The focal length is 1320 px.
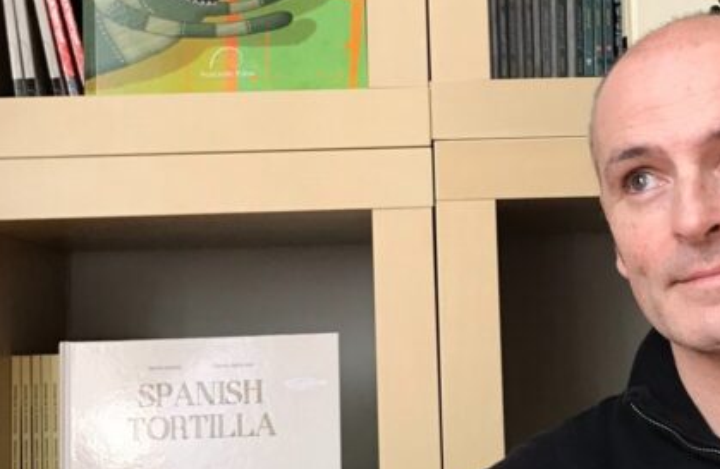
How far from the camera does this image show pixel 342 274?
1.79 metres

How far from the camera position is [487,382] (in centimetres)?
133

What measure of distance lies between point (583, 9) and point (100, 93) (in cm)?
54

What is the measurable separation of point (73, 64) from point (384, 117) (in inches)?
13.7

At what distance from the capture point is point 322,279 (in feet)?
5.88

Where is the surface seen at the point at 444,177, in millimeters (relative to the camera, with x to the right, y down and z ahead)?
(88, -59, 1364)

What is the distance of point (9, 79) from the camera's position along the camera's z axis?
1557 mm

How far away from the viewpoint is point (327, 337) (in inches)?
55.3

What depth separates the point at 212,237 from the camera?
1.63 meters

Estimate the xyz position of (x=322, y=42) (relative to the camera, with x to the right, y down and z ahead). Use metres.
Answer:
(-0.04, -0.21, 1.41)

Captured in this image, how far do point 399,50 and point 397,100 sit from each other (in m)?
0.06

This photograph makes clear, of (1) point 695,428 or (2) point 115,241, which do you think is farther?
(2) point 115,241

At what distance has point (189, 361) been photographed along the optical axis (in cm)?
141

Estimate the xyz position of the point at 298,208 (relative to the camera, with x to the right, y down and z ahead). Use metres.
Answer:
(-0.06, -0.03, 1.37)

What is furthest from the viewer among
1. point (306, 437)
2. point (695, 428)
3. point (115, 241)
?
point (115, 241)

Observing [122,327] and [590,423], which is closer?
[590,423]

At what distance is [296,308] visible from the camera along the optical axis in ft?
5.88

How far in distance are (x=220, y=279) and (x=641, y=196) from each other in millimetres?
749

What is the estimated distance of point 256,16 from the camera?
1423 millimetres

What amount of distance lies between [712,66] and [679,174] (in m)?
0.11

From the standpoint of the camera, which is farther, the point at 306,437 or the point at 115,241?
the point at 115,241

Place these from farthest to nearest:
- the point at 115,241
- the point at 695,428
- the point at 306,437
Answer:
the point at 115,241 > the point at 306,437 > the point at 695,428

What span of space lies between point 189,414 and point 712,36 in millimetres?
661
